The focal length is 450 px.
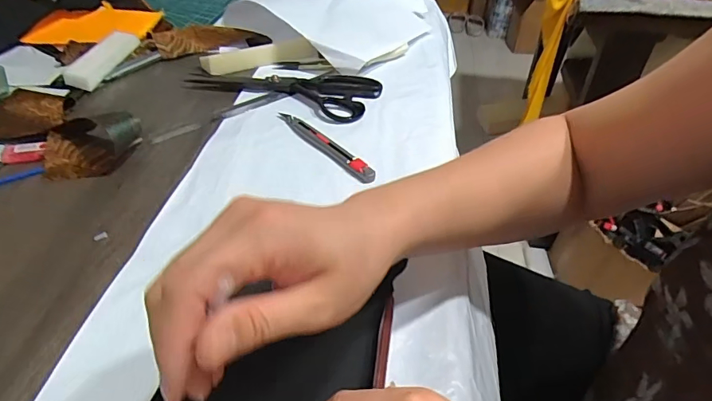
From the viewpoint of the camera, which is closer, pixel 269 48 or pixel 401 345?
pixel 401 345

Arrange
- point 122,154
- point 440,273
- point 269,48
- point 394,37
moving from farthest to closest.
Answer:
point 394,37 > point 269,48 > point 122,154 > point 440,273

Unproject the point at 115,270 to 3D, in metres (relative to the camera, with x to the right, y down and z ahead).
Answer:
(-0.194, 0.056, 0.367)

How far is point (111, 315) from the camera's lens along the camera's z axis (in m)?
0.325

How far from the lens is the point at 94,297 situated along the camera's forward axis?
0.349 metres

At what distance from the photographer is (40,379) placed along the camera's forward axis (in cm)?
30.1

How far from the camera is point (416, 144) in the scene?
54.1 centimetres

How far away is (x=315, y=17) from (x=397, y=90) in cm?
18.1

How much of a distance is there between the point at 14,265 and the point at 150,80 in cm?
31.3

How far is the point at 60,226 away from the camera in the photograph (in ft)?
1.330

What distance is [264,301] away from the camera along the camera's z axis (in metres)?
0.193

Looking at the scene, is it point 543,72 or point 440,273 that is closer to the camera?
point 440,273

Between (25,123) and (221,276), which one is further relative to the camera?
(25,123)

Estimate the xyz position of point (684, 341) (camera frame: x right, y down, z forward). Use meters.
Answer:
(0.184, 0.079, 0.253)

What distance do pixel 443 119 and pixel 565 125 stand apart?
22.4 centimetres

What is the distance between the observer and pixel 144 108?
566 millimetres

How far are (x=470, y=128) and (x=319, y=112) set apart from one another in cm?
163.1

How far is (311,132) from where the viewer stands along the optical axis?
0.509 m

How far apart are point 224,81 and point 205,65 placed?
0.177 feet

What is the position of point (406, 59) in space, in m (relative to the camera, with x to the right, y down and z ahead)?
(0.073, -0.203, 0.655)

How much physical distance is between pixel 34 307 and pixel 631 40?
1.035 meters

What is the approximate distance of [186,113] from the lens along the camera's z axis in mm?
564

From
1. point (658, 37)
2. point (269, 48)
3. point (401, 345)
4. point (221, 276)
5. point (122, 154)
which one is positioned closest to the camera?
point (221, 276)
